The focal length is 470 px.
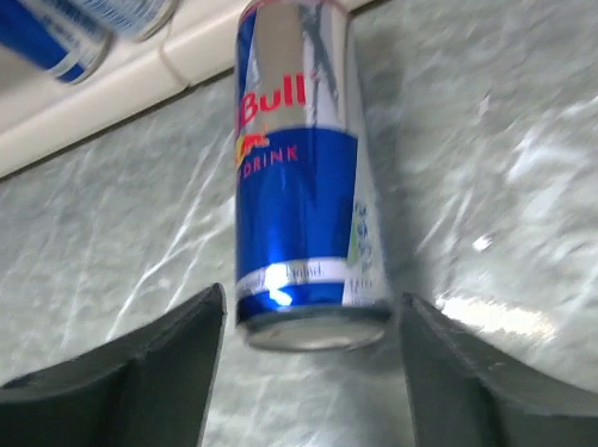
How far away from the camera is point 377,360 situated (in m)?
0.166

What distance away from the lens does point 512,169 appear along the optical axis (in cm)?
16.3

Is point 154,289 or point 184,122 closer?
point 154,289

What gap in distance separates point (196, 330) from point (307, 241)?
0.131ft

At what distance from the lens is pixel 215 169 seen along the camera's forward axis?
25.1 centimetres

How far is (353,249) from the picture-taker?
13.9cm

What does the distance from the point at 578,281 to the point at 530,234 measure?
0.85 inches

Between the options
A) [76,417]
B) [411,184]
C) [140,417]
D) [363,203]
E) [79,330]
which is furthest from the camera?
[79,330]

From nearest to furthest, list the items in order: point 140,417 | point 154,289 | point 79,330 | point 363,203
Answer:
point 140,417 → point 363,203 → point 154,289 → point 79,330

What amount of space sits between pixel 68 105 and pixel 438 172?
9.68 inches

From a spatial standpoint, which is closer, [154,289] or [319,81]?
[319,81]

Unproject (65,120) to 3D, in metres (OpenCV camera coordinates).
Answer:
(-0.153, -0.067, 0.318)

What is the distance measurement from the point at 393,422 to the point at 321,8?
14.9cm

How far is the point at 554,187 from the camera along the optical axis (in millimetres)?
153

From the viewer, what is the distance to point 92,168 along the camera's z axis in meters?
0.320

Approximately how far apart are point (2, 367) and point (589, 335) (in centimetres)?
32.5

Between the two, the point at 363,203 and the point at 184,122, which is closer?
the point at 363,203

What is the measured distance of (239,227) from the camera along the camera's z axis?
15.5cm

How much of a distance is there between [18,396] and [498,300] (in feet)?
0.443

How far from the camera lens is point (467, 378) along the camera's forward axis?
0.257 feet

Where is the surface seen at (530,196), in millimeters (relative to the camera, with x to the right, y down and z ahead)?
(80, -10, 156)

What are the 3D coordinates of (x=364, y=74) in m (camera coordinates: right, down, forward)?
(0.031, -0.069, 0.217)

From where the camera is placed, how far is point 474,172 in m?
0.171
